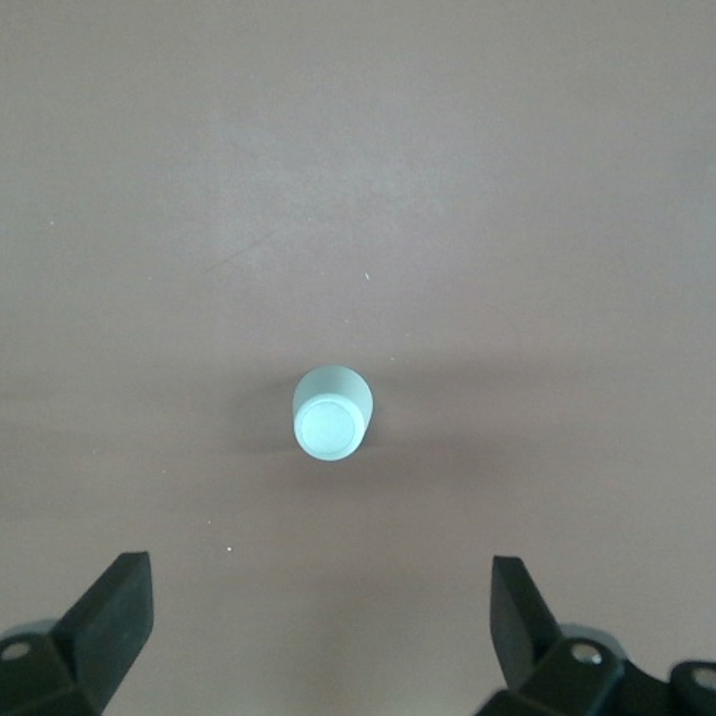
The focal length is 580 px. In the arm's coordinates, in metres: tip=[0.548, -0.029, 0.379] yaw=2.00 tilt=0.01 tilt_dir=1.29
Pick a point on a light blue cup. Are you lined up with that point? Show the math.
Light blue cup: at (334, 396)
Going straight down, the gripper lands at: (345, 378)
Error right in the picture ≈ -0.007 m
Error up in the picture ≈ -0.007 m
Picture right, in the arm's axes = (cos(yaw), sin(yaw)) = (cos(2.00), sin(2.00)) = (-0.416, 0.909)
Picture up, in the arm's axes = (-sin(yaw), cos(yaw)) = (-0.909, -0.416)
Move = error right × picture right + error up × picture up = -0.007 × (-0.416, 0.909) + (-0.007) × (-0.909, -0.416) = (0.009, -0.003) m
Goal = tip + move = (0.548, -0.029) + (0.009, -0.003) = (0.557, -0.032) m
Distance to move = √(0.009² + (-0.003)²) = 0.009 m
Lined up (within 0.02 m)? 0.009 < 0.02, so yes
